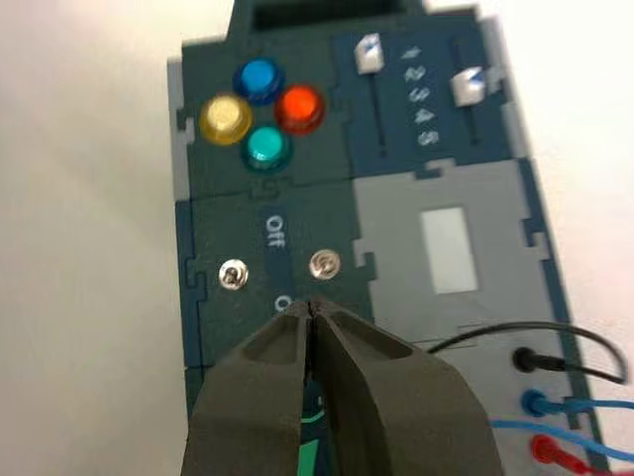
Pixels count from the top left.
What distance separates the surface at column 254, row 22 from the camera, in millimetres? Approximately 282 mm
I want to know how far the surface at column 596, row 443 is from the camera. Report lengths in millimetres. Approximately 229 mm
Next: the surface at column 155, row 187 or the surface at column 435, row 155, which is closer to the camera? The surface at column 435, row 155
Give an estimate of the distance between the surface at column 596, row 443 and the surface at column 435, row 155. Report lengths in millimetres. Approximately 176 mm
Tell me the distance from the camera to the surface at column 95, row 22. Report lengths in millimetres. Approximately 374 mm
Estimate the distance that separates the surface at column 546, row 46 and the surface at column 254, row 22. Report lengths in millimetres. Approximately 257 mm
